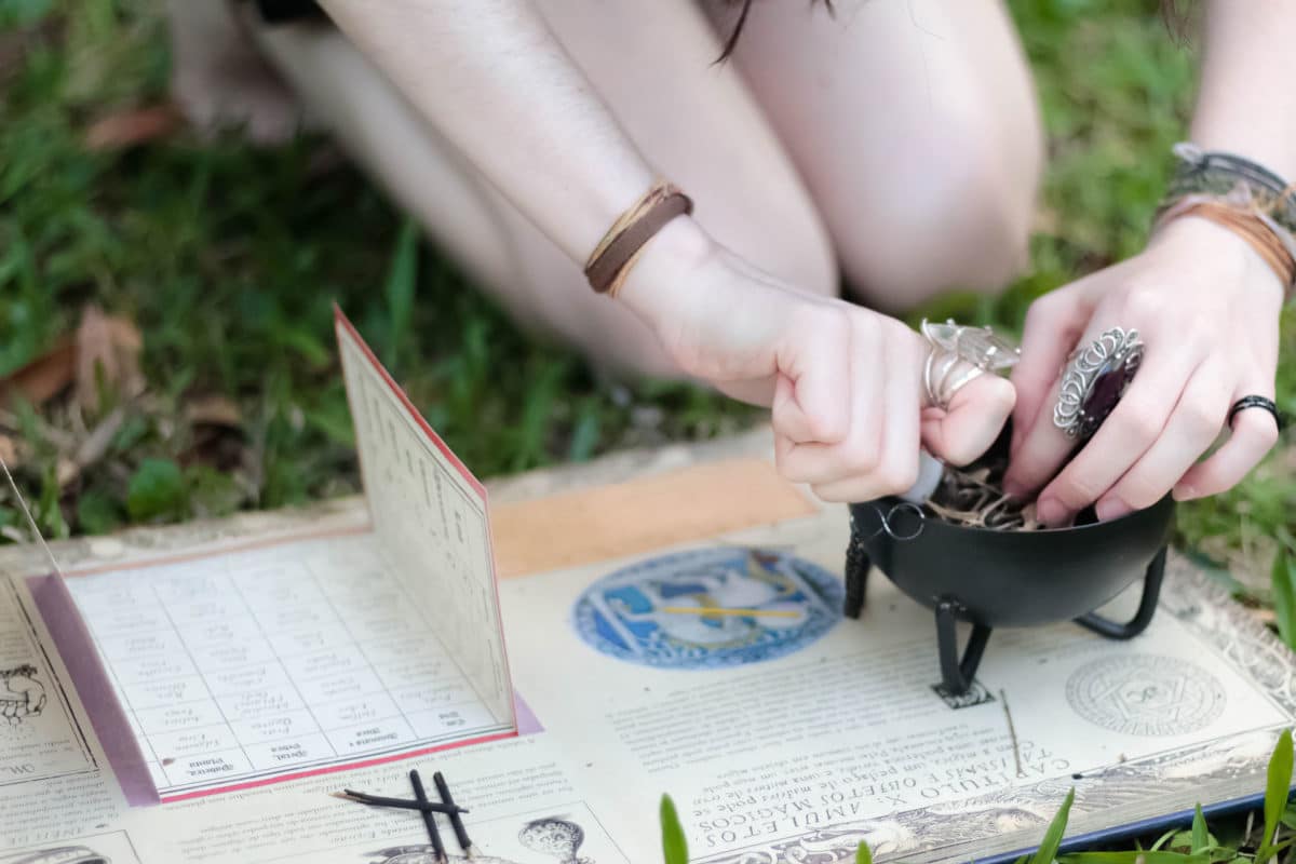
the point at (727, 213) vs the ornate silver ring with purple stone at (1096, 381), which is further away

the point at (727, 213)

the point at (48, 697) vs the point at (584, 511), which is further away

the point at (584, 511)

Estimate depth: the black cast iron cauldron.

That's 80.1 centimeters.

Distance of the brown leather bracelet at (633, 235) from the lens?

About 83.4 centimeters from the camera.

